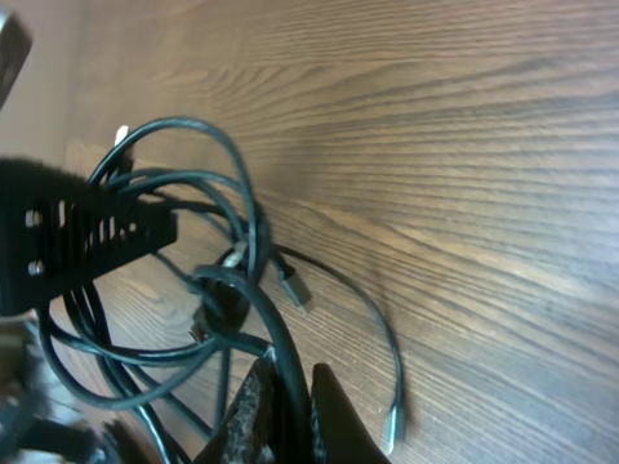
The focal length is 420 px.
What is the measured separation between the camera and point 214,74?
48.2 centimetres

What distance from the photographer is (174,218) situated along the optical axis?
0.701ft

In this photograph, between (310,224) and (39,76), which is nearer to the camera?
(310,224)

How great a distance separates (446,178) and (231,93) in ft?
0.90

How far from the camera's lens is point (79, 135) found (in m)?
0.78

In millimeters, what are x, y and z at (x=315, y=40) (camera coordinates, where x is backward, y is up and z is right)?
(-374, 172, 5)

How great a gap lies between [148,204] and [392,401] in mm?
214

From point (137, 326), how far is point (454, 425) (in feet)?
1.45

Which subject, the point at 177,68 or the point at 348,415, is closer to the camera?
the point at 348,415

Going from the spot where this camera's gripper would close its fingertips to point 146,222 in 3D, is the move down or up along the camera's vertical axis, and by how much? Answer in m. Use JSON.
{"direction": "up", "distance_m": 0.039}

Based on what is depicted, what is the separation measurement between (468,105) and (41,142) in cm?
81.8

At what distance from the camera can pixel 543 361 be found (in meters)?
0.24

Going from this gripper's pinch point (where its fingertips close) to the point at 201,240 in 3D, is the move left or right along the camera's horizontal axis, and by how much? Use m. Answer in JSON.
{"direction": "left", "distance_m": 0.121}

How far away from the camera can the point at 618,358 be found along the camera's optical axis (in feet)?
0.70

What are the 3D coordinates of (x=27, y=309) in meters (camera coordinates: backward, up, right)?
(-0.174, -0.033, -0.118)

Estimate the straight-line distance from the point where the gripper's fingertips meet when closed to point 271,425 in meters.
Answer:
0.03

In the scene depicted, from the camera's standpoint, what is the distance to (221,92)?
46.9 cm

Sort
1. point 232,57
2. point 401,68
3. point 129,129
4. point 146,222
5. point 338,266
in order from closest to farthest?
1. point 146,222
2. point 401,68
3. point 338,266
4. point 232,57
5. point 129,129

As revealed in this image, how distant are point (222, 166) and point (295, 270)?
15.9cm

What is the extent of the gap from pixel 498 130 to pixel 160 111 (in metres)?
0.45

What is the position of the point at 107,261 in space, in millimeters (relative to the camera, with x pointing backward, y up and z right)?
(-195, -14, -95)

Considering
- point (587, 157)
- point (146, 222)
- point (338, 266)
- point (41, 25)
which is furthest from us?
point (41, 25)

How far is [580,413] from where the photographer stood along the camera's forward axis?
0.22 m

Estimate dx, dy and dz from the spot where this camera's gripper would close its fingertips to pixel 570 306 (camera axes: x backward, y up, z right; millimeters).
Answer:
(-134, -6, 144)

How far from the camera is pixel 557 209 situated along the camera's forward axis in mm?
236

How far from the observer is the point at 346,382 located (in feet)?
1.07
